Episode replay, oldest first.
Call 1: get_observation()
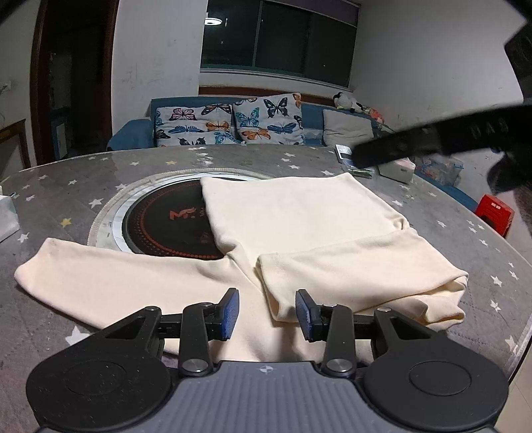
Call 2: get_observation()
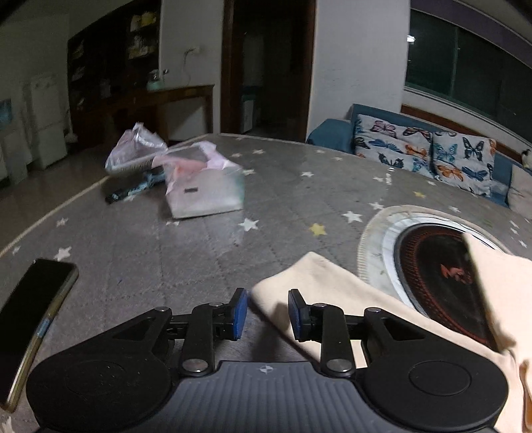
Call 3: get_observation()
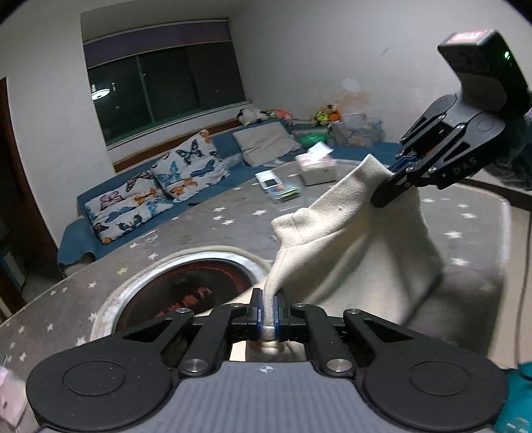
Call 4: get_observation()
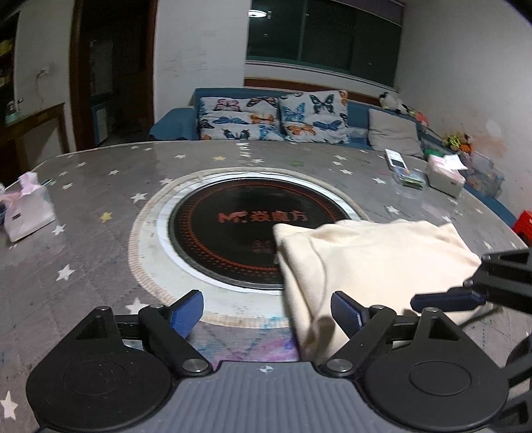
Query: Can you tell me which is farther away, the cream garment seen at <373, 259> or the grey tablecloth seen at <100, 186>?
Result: the grey tablecloth
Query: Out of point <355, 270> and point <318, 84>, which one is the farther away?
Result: point <318, 84>
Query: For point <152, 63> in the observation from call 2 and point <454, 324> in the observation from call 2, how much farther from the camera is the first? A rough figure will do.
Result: approximately 198 cm
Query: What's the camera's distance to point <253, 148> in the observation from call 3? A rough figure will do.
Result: approximately 234 cm
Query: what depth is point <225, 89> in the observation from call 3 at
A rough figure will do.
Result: approximately 295 cm
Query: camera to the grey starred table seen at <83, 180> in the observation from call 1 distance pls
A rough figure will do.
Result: approximately 36 cm
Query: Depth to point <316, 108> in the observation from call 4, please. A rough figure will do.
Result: approximately 184 cm
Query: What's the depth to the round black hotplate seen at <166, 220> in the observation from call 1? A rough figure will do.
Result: approximately 29 cm
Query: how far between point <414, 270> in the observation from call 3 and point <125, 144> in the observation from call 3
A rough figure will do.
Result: approximately 268 cm
